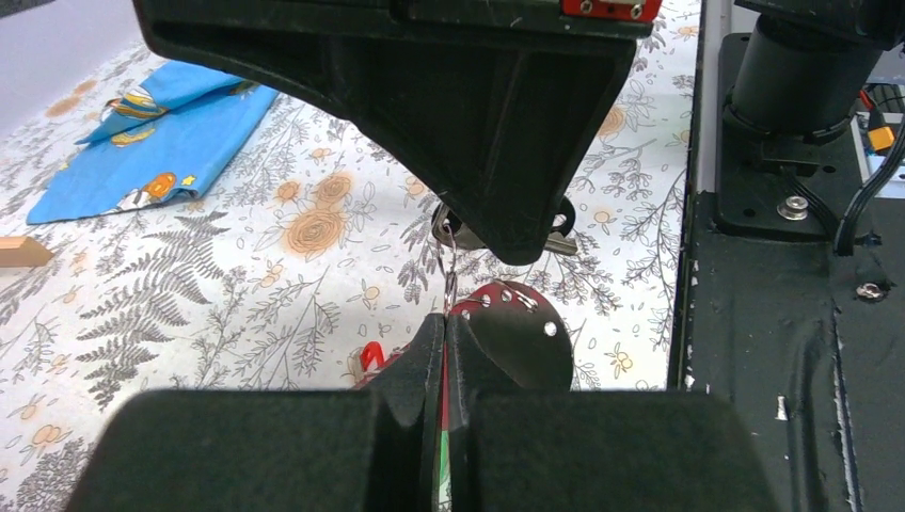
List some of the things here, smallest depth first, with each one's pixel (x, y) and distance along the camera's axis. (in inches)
wooden block: [15, 252]; 13.8 in
blue cloth: [174, 133]; 16.9 in

